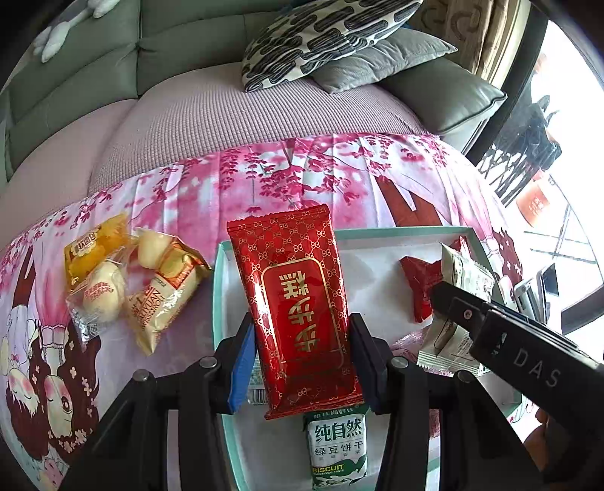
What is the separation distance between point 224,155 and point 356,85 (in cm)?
35.1

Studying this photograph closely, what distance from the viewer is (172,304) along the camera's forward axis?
0.541ft

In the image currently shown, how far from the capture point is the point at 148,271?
0.204 m

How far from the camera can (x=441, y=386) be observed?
6.5 centimetres

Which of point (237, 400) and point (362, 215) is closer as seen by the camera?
point (237, 400)

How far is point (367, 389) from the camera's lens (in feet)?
0.257

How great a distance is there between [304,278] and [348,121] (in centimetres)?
37.3

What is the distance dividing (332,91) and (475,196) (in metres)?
0.348

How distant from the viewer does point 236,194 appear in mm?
257

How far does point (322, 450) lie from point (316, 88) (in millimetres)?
566

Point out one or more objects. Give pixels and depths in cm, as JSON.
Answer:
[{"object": "pink printed cloth", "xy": [264, 174], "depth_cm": 28.0}, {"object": "red foil packet", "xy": [298, 302], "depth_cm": 11.6}, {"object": "teal-rimmed box", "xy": [396, 229], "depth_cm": 21.7}]

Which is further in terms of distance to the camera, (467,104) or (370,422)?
(467,104)

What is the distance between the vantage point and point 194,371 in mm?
71

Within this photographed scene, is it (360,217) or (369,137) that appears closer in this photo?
(360,217)

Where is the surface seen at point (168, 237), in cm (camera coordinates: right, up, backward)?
(-12.9, 2.1, -19.8)

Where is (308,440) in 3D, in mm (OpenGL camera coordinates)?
(5, -123, -123)

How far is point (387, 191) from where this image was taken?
28.4cm

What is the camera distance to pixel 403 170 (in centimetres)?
31.2
